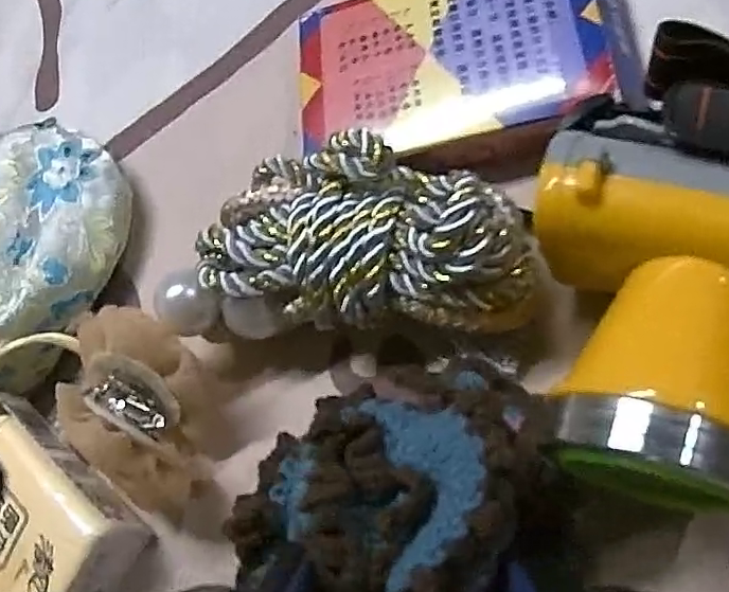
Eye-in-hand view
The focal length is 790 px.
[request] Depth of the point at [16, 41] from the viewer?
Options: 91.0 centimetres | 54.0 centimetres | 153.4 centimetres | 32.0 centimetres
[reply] 32.0 centimetres
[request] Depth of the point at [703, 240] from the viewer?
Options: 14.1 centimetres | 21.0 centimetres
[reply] 14.1 centimetres
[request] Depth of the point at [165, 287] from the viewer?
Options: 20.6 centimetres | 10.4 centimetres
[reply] 20.6 centimetres
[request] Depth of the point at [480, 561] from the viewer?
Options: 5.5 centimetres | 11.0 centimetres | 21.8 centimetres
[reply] 11.0 centimetres
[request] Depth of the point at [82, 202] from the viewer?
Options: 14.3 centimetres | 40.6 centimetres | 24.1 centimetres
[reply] 24.1 centimetres
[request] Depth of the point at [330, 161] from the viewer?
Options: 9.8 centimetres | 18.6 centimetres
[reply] 18.6 centimetres
